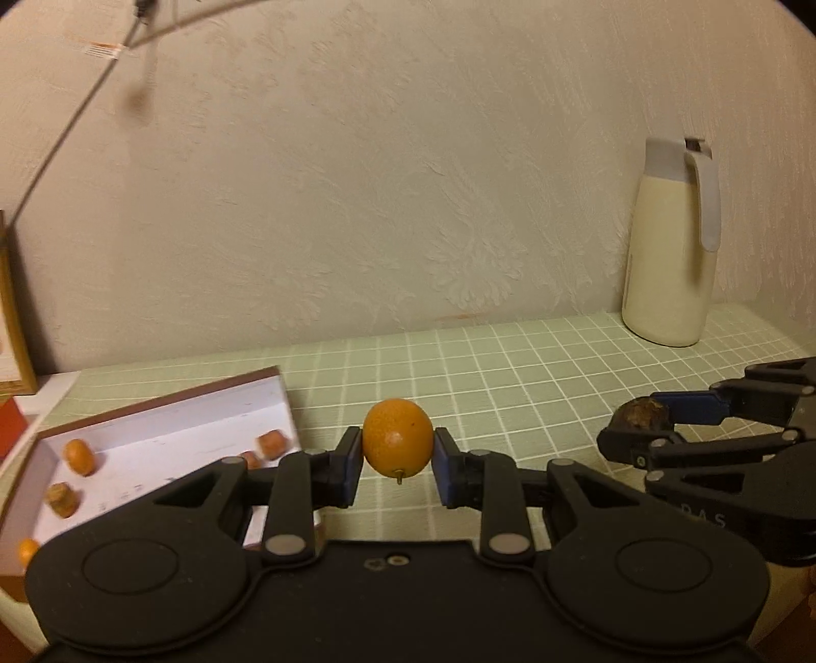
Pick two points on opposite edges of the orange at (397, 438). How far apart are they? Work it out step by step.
True size ≈ 3.2 cm
Endpoints: (397, 399), (397, 479)
Apparent size = 479 - 399 = 80 px
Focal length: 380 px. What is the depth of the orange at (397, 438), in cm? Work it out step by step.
Distance from the camera = focal length * true size / apparent size = 380 * 3.2 / 80 = 15.2 cm
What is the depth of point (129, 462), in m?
0.309
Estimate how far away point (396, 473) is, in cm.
13.9
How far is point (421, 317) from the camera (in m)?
0.528
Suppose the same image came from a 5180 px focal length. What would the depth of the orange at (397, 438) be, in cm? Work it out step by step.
Distance from the camera = focal length * true size / apparent size = 5180 * 3.2 / 80 = 207.2 cm
